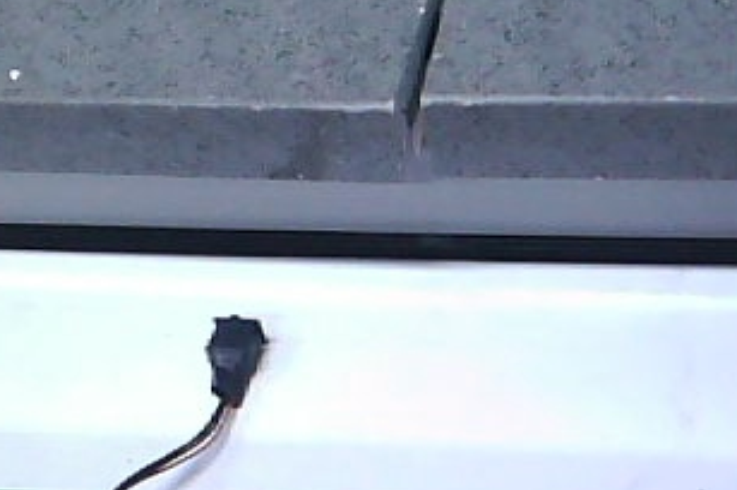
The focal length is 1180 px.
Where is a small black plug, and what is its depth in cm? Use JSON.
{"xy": [238, 339], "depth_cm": 50.3}
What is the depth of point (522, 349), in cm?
49.9
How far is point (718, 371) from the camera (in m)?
0.480
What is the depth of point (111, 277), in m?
0.555
